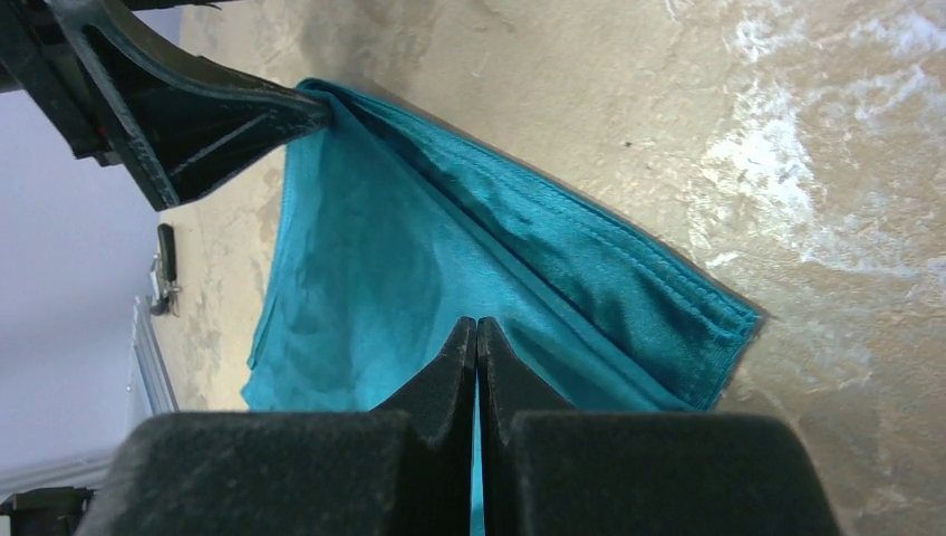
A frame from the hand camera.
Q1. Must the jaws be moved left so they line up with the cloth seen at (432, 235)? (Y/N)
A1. Y.

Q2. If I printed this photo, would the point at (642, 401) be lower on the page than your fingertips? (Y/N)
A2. Y.

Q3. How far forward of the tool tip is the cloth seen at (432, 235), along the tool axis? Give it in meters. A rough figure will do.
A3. About 0.05 m.

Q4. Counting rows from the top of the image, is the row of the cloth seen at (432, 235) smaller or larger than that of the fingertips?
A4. Smaller.

